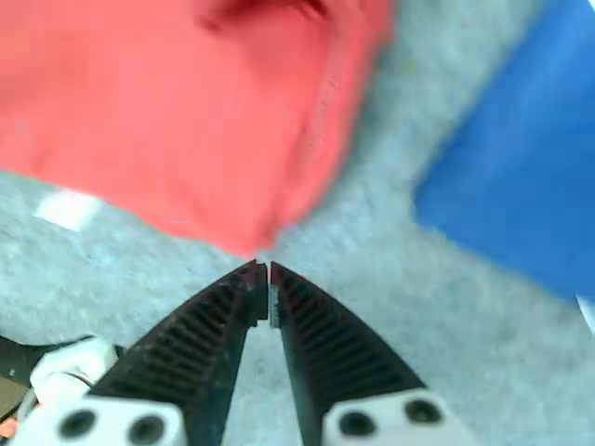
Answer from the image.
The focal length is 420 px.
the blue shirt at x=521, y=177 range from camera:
0.16 m
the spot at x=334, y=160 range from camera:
0.18 m
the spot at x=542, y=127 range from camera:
0.15 m
